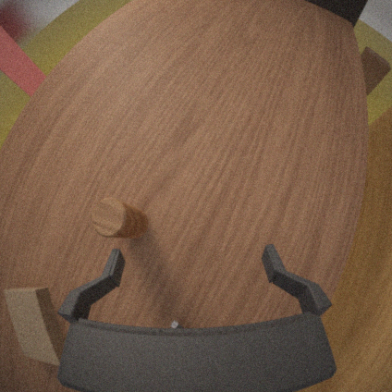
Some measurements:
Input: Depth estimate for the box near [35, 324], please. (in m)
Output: Depth: 0.139 m.
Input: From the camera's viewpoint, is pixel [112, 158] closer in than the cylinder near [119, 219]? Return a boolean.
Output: False
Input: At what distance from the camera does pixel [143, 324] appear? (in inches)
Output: Depth: 6.3 in.
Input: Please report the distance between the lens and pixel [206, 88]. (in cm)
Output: That's 21.2 cm.
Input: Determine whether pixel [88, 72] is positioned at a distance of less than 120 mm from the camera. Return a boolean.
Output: False
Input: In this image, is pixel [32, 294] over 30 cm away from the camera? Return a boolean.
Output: False
